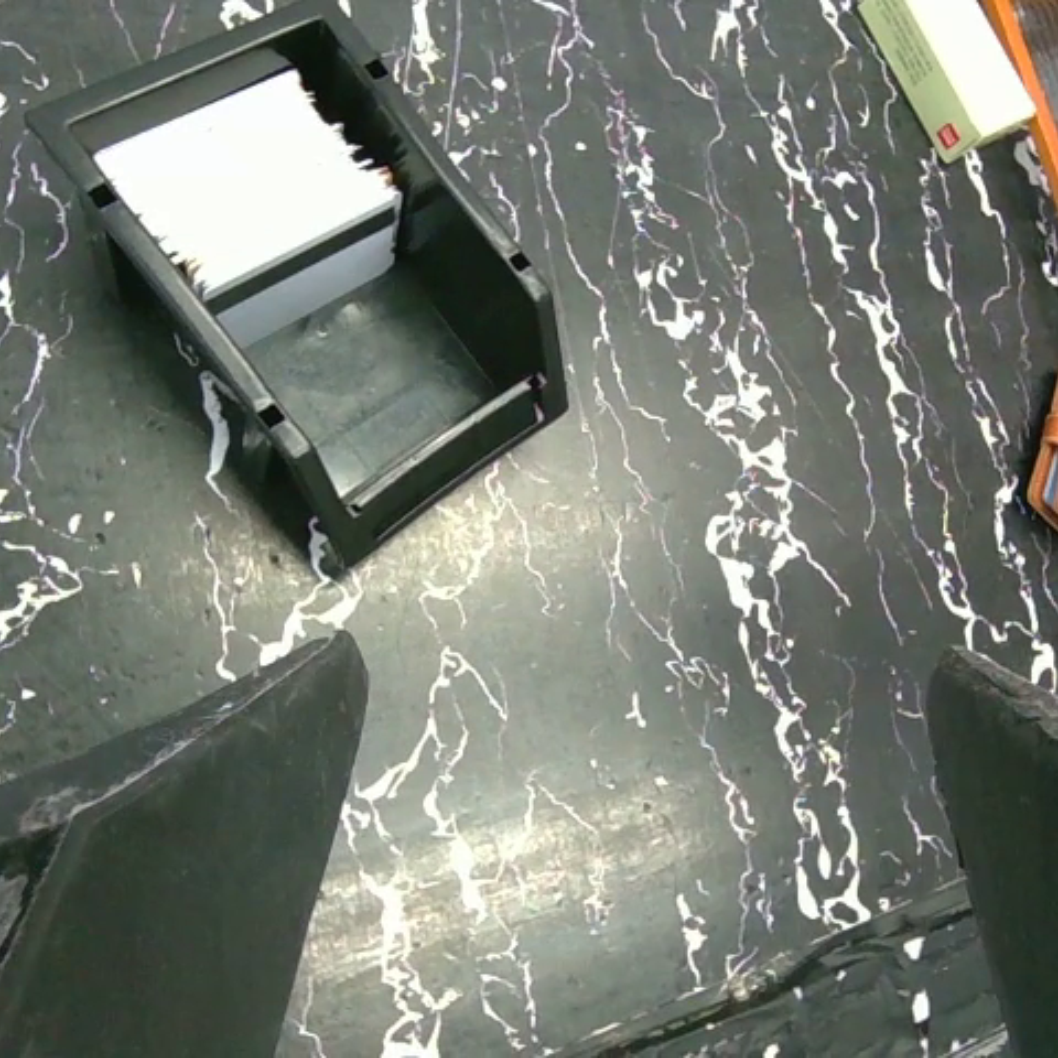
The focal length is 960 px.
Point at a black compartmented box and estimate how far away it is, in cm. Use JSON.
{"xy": [393, 386], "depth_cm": 41.9}
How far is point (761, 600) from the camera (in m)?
0.484
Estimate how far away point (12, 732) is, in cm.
34.2
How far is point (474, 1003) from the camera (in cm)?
39.5
